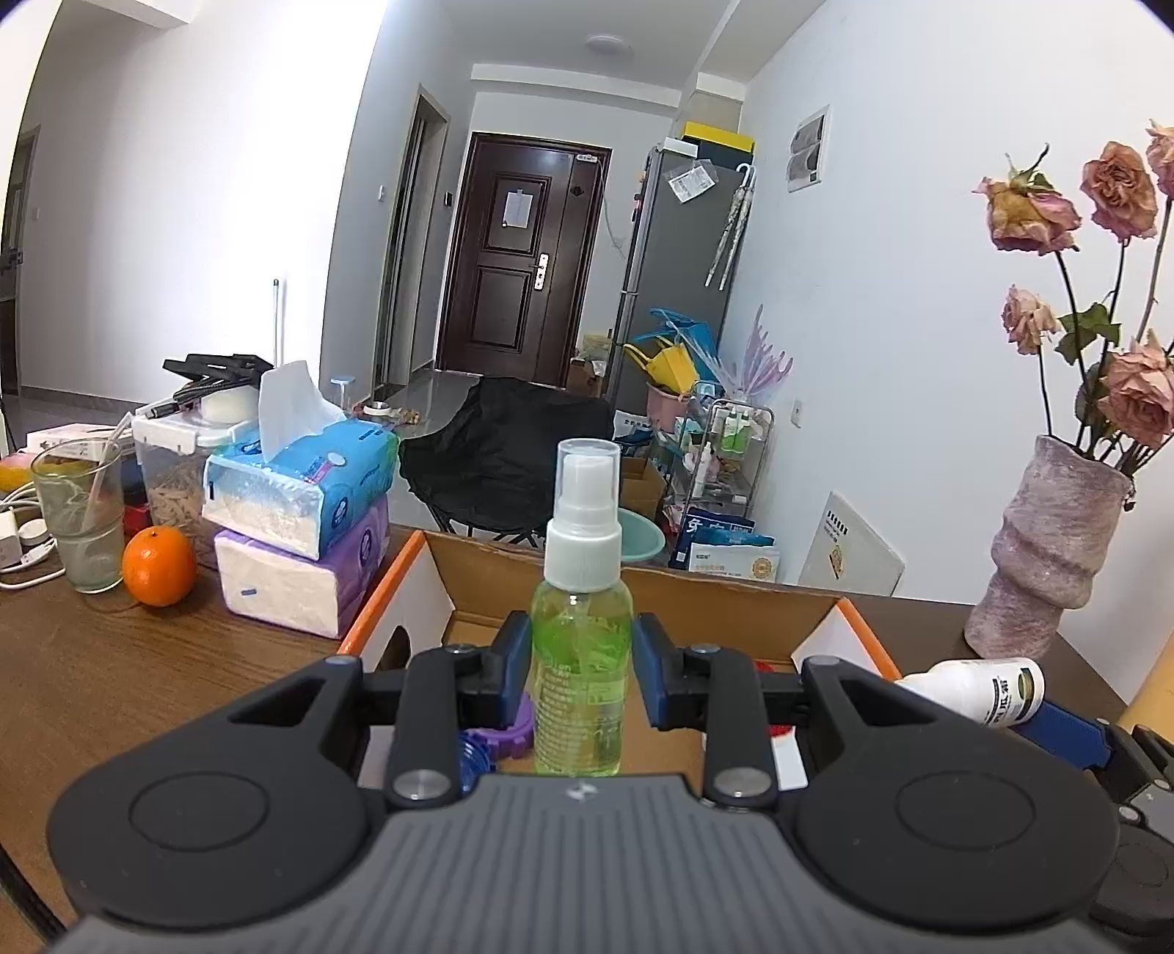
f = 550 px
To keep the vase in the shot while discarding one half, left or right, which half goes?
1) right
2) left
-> 2
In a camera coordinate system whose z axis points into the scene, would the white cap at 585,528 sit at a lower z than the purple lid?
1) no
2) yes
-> 2
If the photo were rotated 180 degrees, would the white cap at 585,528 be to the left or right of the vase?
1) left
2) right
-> 2
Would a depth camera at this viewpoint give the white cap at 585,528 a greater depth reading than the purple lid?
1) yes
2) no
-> 2
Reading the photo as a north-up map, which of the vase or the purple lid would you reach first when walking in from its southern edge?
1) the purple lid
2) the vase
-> 1
